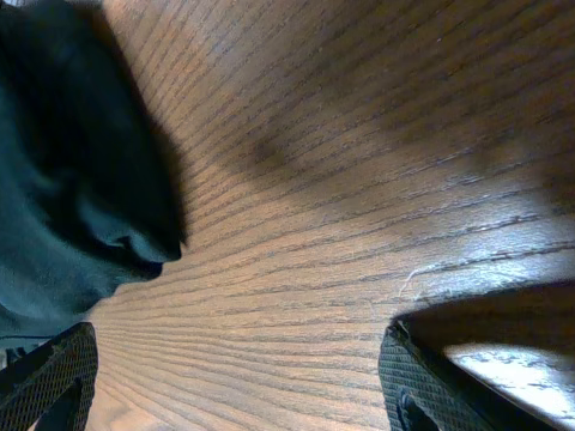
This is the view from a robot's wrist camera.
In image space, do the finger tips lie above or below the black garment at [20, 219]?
Below.
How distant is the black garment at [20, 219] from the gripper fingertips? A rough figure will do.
0.10 m.
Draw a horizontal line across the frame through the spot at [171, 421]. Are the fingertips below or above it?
Above.
